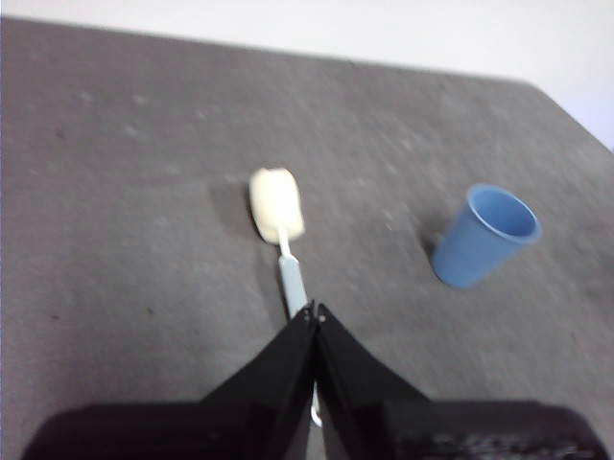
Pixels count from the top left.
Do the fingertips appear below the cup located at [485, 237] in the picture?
yes
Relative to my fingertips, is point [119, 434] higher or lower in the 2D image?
lower
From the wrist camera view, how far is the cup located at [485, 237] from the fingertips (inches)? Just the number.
14.3
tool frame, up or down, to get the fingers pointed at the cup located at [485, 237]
down
